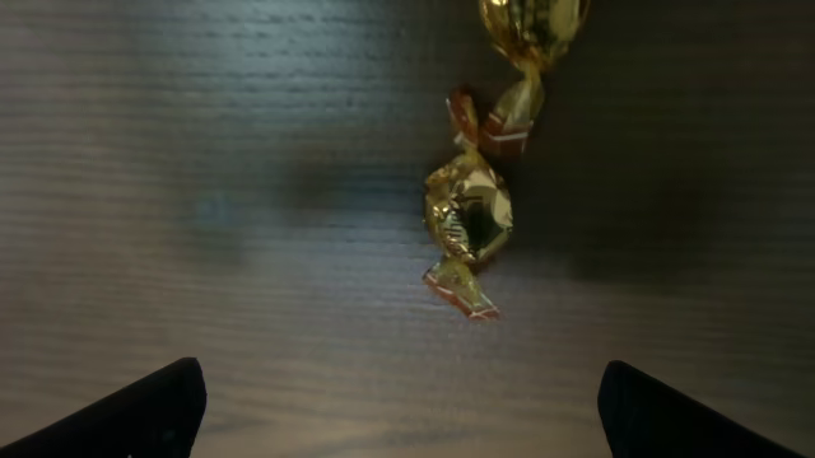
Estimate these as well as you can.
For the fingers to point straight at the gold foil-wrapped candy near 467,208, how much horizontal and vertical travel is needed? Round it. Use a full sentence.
To line the gripper up with the gold foil-wrapped candy near 467,208, it should move 0.01 m to the right and 0.03 m up.

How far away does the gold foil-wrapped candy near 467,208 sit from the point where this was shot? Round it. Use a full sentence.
The gold foil-wrapped candy near 467,208 appears at a camera distance of 0.10 m.

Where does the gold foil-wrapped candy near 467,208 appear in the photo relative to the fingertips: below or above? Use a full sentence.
The gold foil-wrapped candy near 467,208 appears above the fingertips in the photo.

